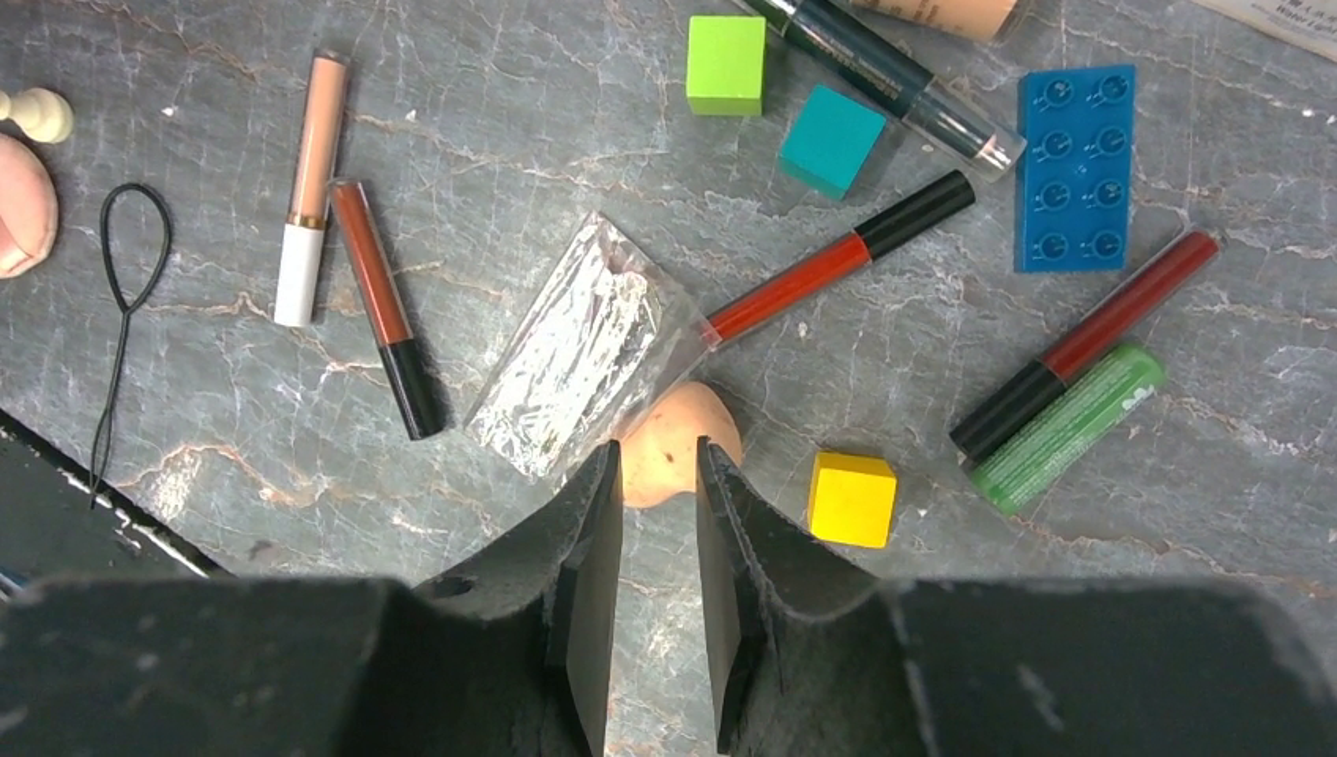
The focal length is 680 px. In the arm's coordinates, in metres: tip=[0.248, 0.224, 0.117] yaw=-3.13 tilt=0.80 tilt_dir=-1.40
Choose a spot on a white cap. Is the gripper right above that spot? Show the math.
White cap: at (298, 267)
Where the gripper would land: (695, 410)
Error right in the picture ≈ -0.157 m
Error up in the picture ≈ 0.049 m
Picture right, in the arm's axes = (cos(yaw), sin(yaw)) = (cos(-3.13), sin(-3.13)) = (-1.000, -0.012)
Picture up, in the arm's axes = (-sin(yaw), cos(yaw)) = (0.012, -1.000)
Move = error right × picture right + error up × picture up = -0.157 × (-1.000, -0.012) + 0.049 × (0.012, -1.000) = (0.158, -0.047) m
Goal = tip + move = (0.248, 0.224) + (0.158, -0.047) = (0.406, 0.177) m
Distance to move = √(0.158² + (-0.047)²) = 0.165 m
Lined up (within 0.02 m)? 0.165 ≥ 0.02, so no
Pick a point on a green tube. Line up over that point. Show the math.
Green tube: at (1028, 464)
Where the gripper would land: (695, 410)
Error right in the picture ≈ 0.109 m
Error up in the picture ≈ -0.018 m
Picture right, in the arm's axes = (cos(yaw), sin(yaw)) = (cos(-3.13), sin(-3.13)) = (-1.000, -0.012)
Picture up, in the arm's axes = (-sin(yaw), cos(yaw)) = (0.012, -1.000)
Move = error right × picture right + error up × picture up = 0.109 × (-1.000, -0.012) + (-0.018) × (0.012, -1.000) = (-0.109, 0.017) m
Goal = tip + move = (0.248, 0.224) + (-0.109, 0.017) = (0.139, 0.241) m
Distance to move = √((-0.109)² + 0.017²) = 0.110 m
Lined up before moving (within 0.02 m)? 0.110 ≥ 0.02, so no
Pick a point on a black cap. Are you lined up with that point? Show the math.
Black cap: at (401, 355)
Where the gripper would land: (695, 410)
Error right in the picture ≈ -0.117 m
Error up in the picture ≈ 0.014 m
Picture right, in the arm's axes = (cos(yaw), sin(yaw)) = (cos(-3.13), sin(-3.13)) = (-1.000, -0.012)
Picture up, in the arm's axes = (-sin(yaw), cos(yaw)) = (0.012, -1.000)
Move = error right × picture right + error up × picture up = -0.117 × (-1.000, -0.012) + 0.014 × (0.012, -1.000) = (0.117, -0.013) m
Goal = tip + move = (0.248, 0.224) + (0.117, -0.013) = (0.365, 0.211) m
Distance to move = √(0.117² + (-0.013)²) = 0.118 m
Lined up (within 0.02 m)? 0.118 ≥ 0.02, so no
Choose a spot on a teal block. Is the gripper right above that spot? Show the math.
Teal block: at (837, 126)
Where the gripper would land: (695, 410)
Error right in the picture ≈ 0.043 m
Error up in the picture ≈ 0.090 m
Picture right, in the arm's axes = (cos(yaw), sin(yaw)) = (cos(-3.13), sin(-3.13)) = (-1.000, -0.012)
Picture up, in the arm's axes = (-sin(yaw), cos(yaw)) = (0.012, -1.000)
Move = error right × picture right + error up × picture up = 0.043 × (-1.000, -0.012) + 0.090 × (0.012, -1.000) = (-0.042, -0.091) m
Goal = tip + move = (0.248, 0.224) + (-0.042, -0.091) = (0.206, 0.133) m
Distance to move = √((-0.042)² + (-0.091)²) = 0.100 m
Lined up (within 0.02 m)? 0.100 ≥ 0.02, so no
